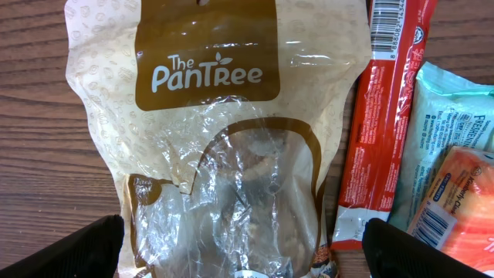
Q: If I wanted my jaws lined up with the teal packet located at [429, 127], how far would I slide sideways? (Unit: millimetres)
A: Right by 86 mm
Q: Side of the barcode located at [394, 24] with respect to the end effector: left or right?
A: Right
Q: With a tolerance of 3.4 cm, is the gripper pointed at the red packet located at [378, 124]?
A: Nope
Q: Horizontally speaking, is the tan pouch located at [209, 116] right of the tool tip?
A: Nope
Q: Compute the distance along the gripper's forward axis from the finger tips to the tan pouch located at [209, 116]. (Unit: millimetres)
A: About 40 mm
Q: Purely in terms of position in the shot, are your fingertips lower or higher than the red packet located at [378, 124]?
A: Lower
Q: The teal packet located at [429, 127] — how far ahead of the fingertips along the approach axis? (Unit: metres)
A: About 0.036 m
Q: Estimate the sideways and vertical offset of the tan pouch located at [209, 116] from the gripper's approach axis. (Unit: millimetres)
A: Left by 17 mm, then up by 31 mm
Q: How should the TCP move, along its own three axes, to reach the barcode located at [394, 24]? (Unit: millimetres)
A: Right by 70 mm, then up by 71 mm, then forward by 57 mm
